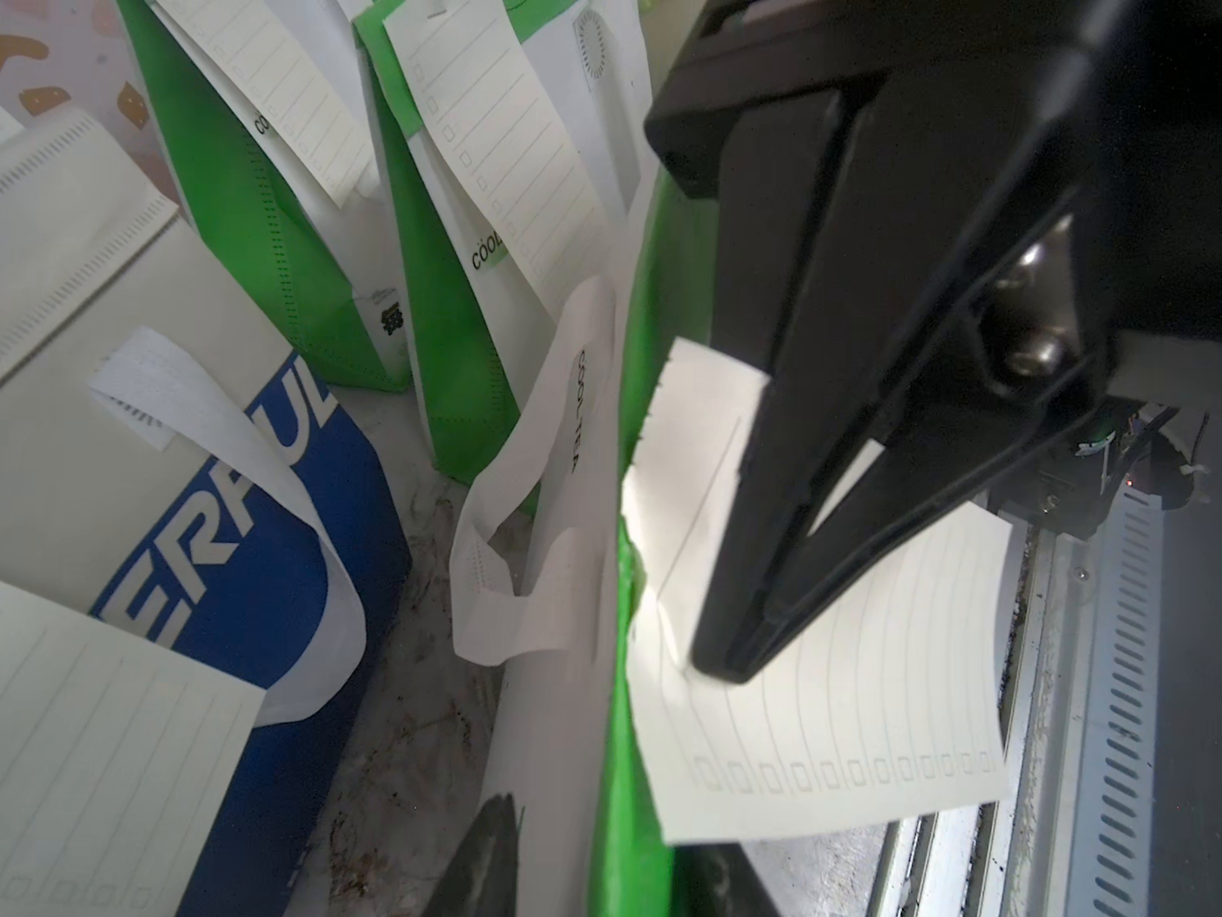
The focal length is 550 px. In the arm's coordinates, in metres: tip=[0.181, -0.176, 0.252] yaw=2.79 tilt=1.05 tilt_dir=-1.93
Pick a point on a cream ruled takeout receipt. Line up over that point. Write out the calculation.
Cream ruled takeout receipt: pixel (833, 725)
Going straight down, the gripper lands at: (605, 825)
Gap right in the image ~ 0.044 m
Gap up in the image ~ 0.015 m
Image right, in the arm's axes = (cos(yaw), sin(yaw)) = (cos(2.79), sin(2.79)) = (-0.939, 0.344)
Image up, in the arm's axes = (-sin(yaw), cos(yaw)) = (-0.344, -0.939)
Move = gap right * image right + gap up * image up = 0.044 * (-0.939, 0.344) + 0.015 * (-0.344, -0.939) = (-0.046, 0.001) m
Goal = tip + move = (0.181, -0.176) + (-0.046, 0.001) = (0.135, -0.175) m
Length of the move = sqrt((-0.046)**2 + 0.001**2) = 0.046 m
Lined up to begin with (within 0.02 m)? 0.046 >= 0.02, so no
